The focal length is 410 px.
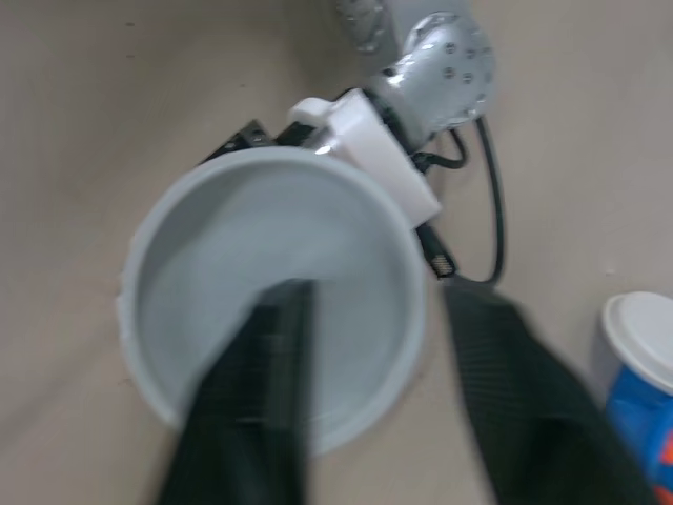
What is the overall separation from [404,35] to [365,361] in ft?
0.503

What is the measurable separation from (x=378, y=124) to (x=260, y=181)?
0.070 metres

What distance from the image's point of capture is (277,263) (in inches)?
4.03

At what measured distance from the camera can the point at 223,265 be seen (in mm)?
100

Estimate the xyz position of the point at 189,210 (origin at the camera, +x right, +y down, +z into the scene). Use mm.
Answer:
(-33, -9, 91)

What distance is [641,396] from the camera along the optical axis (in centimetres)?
34.8

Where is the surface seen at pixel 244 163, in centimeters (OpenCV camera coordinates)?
(-2.0, -2.0, 9.0)

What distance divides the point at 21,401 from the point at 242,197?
178 millimetres

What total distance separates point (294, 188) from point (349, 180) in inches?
0.52

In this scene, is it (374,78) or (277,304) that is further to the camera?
(374,78)

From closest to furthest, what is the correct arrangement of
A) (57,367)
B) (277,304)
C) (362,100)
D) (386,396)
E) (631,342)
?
(277,304) < (386,396) < (362,100) < (57,367) < (631,342)

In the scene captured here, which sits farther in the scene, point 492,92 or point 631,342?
point 631,342

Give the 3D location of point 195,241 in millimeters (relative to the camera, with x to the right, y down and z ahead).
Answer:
(-33, -3, 95)

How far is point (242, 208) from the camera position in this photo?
98mm

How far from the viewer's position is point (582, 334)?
37.0 cm

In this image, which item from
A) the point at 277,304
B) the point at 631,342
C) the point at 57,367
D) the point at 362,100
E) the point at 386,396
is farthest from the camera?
the point at 631,342

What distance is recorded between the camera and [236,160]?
0.089 metres

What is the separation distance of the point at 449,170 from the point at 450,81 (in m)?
0.108

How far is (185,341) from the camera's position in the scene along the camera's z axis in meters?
0.095

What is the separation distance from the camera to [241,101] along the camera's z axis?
0.760 ft

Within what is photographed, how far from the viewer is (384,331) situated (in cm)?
9.7

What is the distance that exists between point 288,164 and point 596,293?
1.251 ft

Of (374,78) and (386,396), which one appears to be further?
(374,78)
